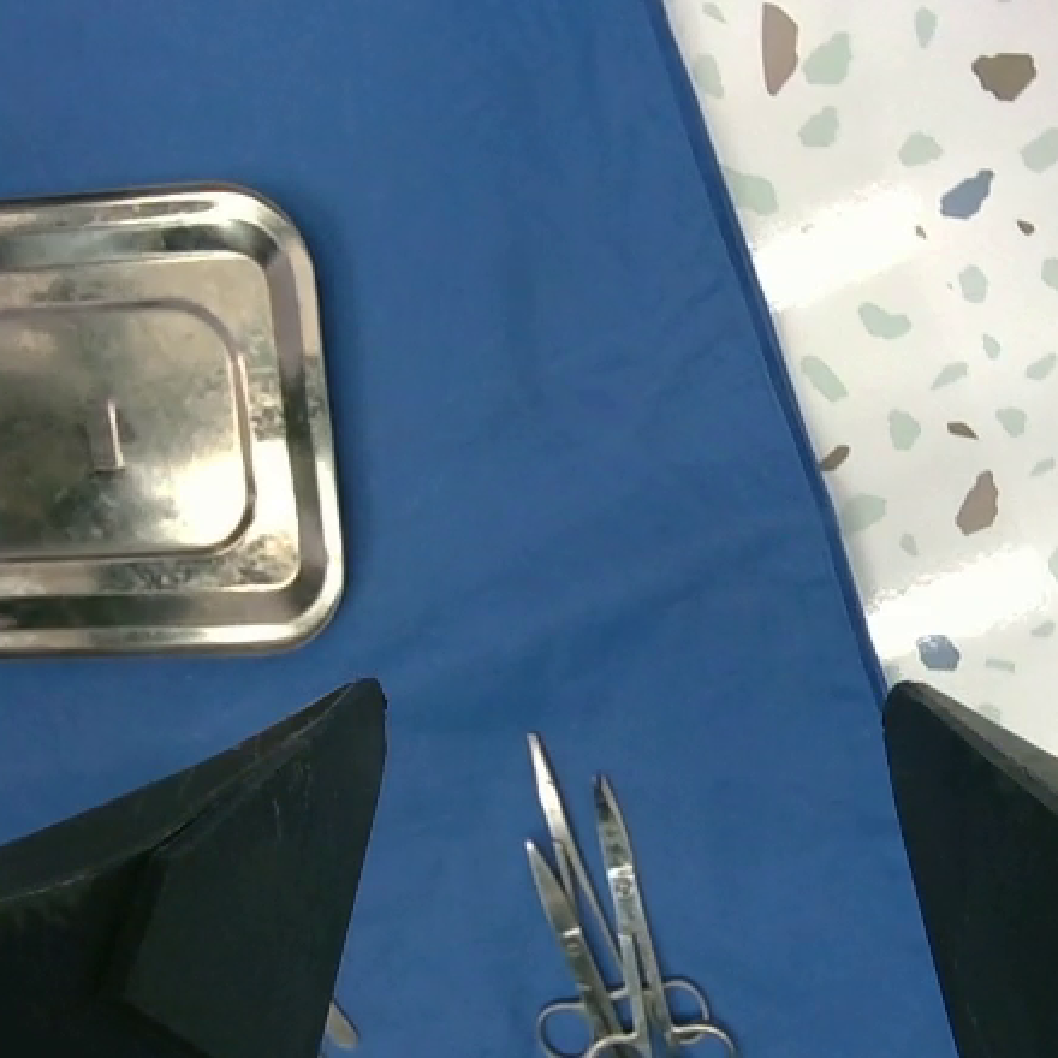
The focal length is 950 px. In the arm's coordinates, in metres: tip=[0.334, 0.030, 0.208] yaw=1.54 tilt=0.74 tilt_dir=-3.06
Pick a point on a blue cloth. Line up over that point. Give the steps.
Blue cloth: pixel (599, 563)
Spot straight below the gripper: (694, 568)
Offset right in the image ≈ -0.034 m
Offset up in the image ≈ 0.001 m
Image right, in the arm's axes = (cos(yaw), sin(yaw)) = (cos(1.54), sin(1.54)) = (0.031, 1.000)
Image up, in the arm's axes = (-sin(yaw), cos(yaw)) = (-1.000, 0.031)
Move = offset right × image right + offset up × image up = -0.034 × (0.031, 1.000) + 0.001 × (-1.000, 0.031) = (-0.002, -0.034) m
Goal = tip + move = (0.334, 0.030) + (-0.002, -0.034) = (0.332, -0.004) m
Distance to move = √((-0.002)² + (-0.034)²) = 0.034 m
Lined up before moving (within 0.02 m)? 0.034 ≥ 0.02, so no
